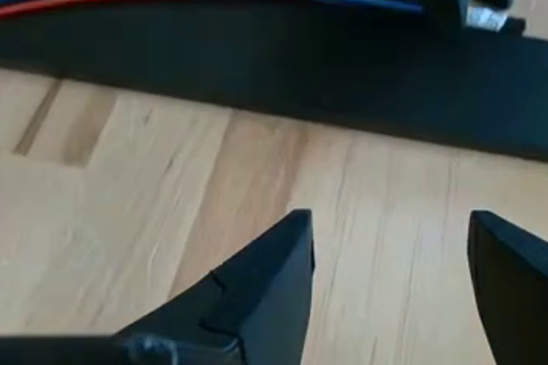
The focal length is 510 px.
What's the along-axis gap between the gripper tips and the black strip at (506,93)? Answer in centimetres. 9.6
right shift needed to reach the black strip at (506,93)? Yes.
